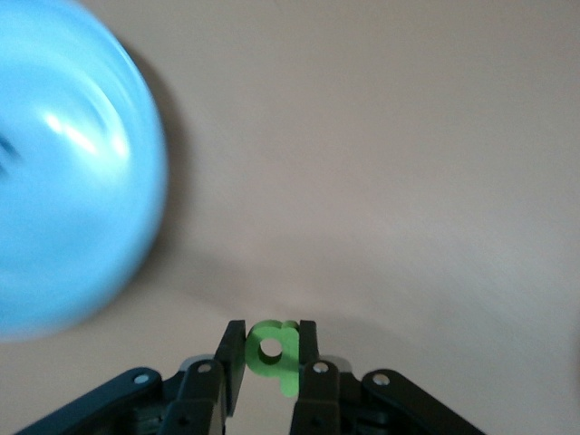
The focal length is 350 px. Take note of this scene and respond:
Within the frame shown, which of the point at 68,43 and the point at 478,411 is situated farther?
the point at 478,411

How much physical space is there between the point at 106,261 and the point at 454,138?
8.97 inches

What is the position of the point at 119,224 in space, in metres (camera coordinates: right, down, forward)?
(-0.106, 0.002, 0.214)

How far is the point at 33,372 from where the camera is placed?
8.86 inches

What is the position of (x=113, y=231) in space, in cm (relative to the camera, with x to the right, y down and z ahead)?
(-11.0, 0.6, 21.4)

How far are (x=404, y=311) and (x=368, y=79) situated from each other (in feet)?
0.49

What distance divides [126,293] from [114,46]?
146mm

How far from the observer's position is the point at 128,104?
209 mm

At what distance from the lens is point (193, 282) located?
0.733ft

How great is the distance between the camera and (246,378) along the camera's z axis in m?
0.23

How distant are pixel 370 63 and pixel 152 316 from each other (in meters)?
0.21

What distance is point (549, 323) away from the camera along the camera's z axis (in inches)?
8.91

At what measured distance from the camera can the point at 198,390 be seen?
0.10m

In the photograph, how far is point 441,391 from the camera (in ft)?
0.75

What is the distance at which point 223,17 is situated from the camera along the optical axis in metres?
0.22
